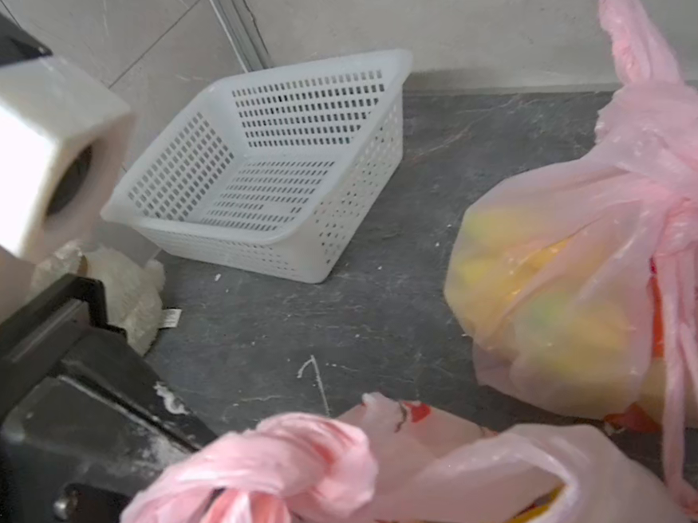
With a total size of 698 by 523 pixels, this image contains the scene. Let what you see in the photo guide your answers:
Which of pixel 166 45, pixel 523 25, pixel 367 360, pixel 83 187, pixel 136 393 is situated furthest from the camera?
pixel 166 45

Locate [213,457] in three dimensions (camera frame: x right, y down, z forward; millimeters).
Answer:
(-27, 36, 100)

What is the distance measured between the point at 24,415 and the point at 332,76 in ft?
1.888

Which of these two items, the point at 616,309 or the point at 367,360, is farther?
the point at 367,360

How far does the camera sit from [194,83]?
2.700 feet

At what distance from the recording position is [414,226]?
56.5 cm

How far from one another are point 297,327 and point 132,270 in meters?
0.209

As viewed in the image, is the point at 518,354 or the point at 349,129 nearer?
the point at 518,354

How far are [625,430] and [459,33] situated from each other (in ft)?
1.551

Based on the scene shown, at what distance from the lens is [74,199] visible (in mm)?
98

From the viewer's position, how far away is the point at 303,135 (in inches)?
28.10

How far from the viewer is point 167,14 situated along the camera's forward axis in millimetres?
773

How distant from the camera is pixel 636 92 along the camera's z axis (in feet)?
1.096

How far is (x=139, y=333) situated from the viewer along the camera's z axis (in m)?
0.576

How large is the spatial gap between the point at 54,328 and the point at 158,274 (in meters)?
0.508

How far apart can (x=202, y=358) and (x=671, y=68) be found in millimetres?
441

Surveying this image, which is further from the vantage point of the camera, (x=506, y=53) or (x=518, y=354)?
(x=506, y=53)

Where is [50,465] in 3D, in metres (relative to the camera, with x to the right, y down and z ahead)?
(-0.070, 0.044, 0.112)

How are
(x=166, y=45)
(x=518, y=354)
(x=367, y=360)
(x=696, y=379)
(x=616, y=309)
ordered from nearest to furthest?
1. (x=696, y=379)
2. (x=616, y=309)
3. (x=518, y=354)
4. (x=367, y=360)
5. (x=166, y=45)

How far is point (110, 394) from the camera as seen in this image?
5.17 inches

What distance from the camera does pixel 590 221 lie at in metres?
0.312

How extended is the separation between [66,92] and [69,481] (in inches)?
3.12

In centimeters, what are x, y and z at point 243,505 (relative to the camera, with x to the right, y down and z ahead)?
(-1.9, 4.1, 9.1)
